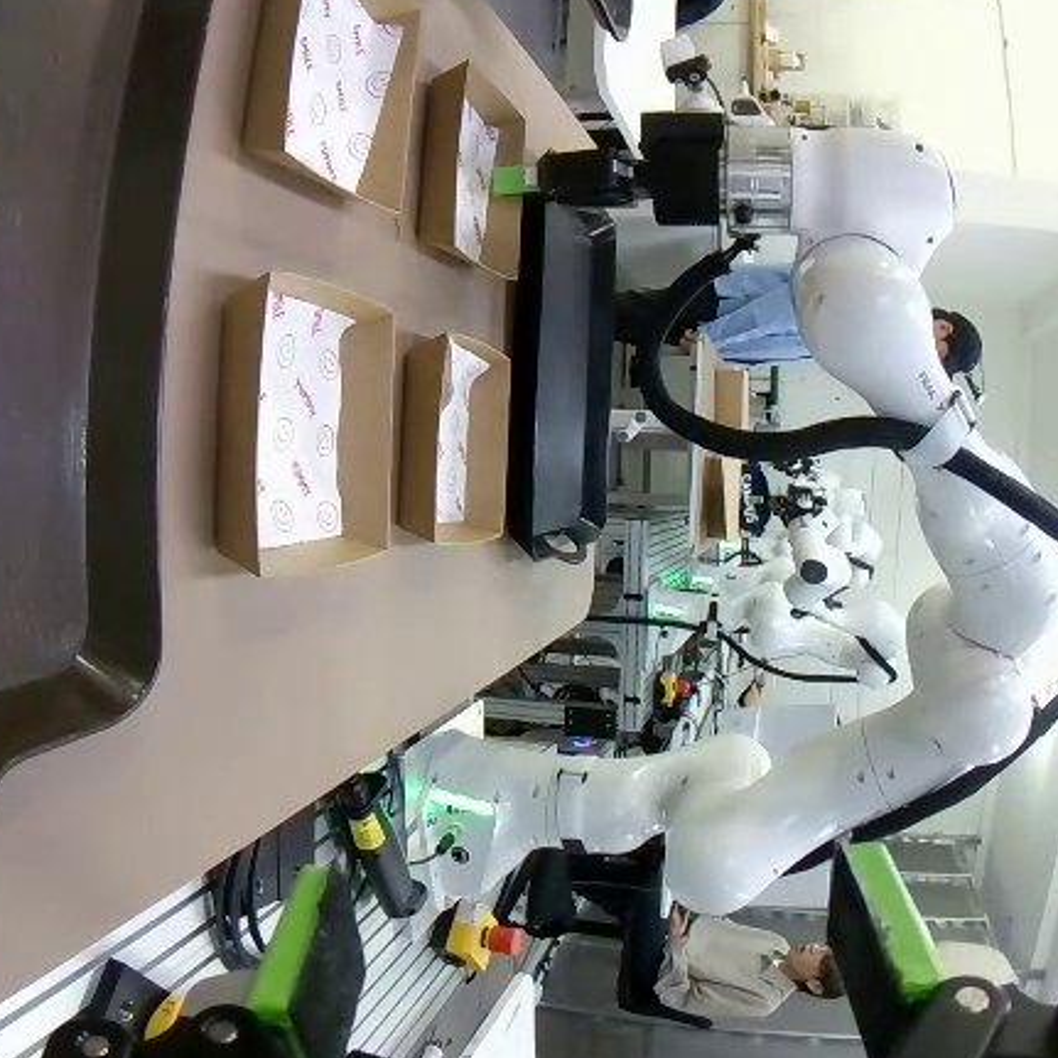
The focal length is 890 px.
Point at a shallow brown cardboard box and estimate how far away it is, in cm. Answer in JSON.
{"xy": [425, 381], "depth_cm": 57.7}
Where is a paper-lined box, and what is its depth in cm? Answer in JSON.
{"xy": [305, 467], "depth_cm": 46.7}
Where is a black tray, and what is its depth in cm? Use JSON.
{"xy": [18, 99], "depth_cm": 23.0}
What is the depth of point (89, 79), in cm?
26.3
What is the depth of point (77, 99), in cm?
25.9
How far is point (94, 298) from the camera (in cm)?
29.3
